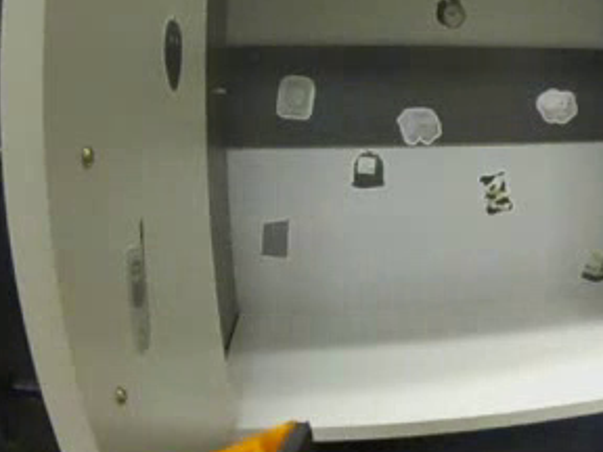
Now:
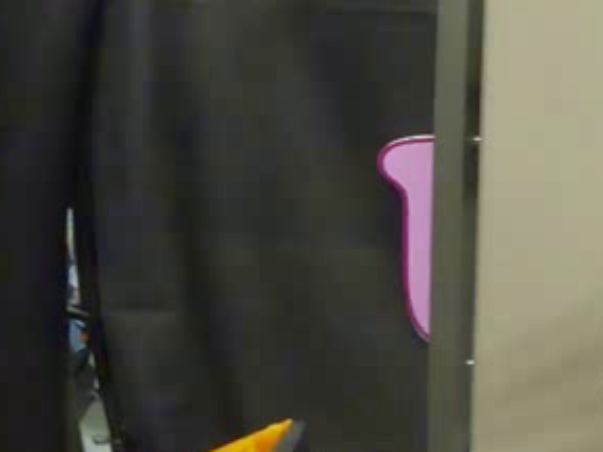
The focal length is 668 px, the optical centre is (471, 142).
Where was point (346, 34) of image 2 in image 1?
hidden
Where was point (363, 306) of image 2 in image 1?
hidden
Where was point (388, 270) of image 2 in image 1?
hidden
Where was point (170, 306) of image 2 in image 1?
out of view
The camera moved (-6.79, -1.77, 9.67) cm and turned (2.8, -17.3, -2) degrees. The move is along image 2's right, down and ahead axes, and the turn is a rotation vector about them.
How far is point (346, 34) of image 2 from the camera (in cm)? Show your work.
In image 1: hidden, so can't triangulate
Depth ≈ 68.4 cm
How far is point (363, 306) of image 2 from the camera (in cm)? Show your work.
In image 1: hidden, so can't triangulate
Depth ≈ 70.4 cm
